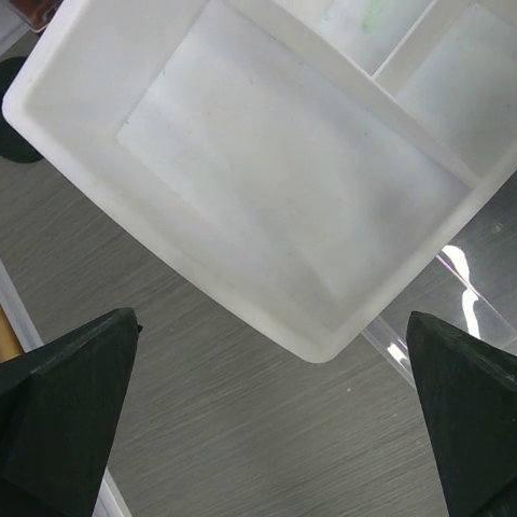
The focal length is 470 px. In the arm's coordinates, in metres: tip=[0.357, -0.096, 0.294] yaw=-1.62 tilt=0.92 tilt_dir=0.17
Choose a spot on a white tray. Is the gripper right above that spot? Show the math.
White tray: at (292, 135)
Going straight down, the gripper lands at: (310, 300)
Offset right in the picture ≈ -0.009 m
Offset up in the picture ≈ 0.078 m
Picture right, in the arm's axes = (cos(yaw), sin(yaw)) = (cos(-1.62), sin(-1.62)) = (-0.049, -0.999)
Picture up, in the arm's axes = (-sin(yaw), cos(yaw)) = (0.999, -0.049)
Move = offset right × picture right + offset up × picture up = -0.009 × (-0.049, -0.999) + 0.078 × (0.999, -0.049) = (0.078, 0.005) m
Target = tip + move = (0.357, -0.096) + (0.078, 0.005) = (0.435, -0.091) m
Distance to move = √(0.078² + 0.005²) = 0.078 m
Lined up (within 0.02 m)? 0.078 ≥ 0.02, so no
